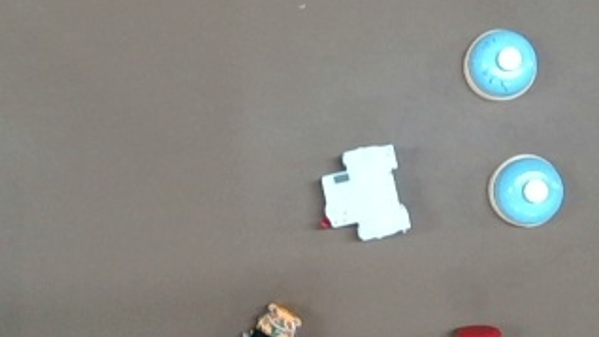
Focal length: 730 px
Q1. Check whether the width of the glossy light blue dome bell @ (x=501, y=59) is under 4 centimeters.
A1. Nope.

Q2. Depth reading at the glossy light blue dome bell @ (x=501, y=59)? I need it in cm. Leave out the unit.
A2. 63.0

